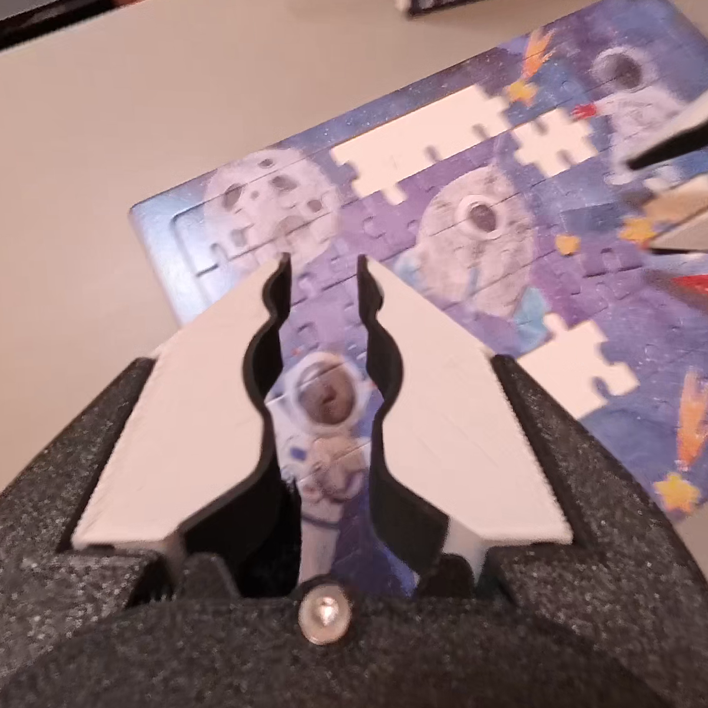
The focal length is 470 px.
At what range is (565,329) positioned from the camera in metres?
0.200

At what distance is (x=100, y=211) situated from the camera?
0.202 meters

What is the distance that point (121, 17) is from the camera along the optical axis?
0.741 ft

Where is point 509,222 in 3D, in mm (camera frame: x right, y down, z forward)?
(68, -60, 210)

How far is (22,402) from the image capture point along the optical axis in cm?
18.2

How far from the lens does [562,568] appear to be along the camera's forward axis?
0.211ft

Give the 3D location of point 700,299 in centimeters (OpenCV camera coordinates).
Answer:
(14.5, -2.5, 20.6)

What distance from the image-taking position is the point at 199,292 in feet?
0.643

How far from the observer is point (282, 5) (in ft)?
0.764

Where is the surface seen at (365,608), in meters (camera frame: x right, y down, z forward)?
(0.001, 0.027, 0.055)

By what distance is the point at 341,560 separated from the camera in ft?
0.581

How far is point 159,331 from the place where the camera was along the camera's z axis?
191 mm
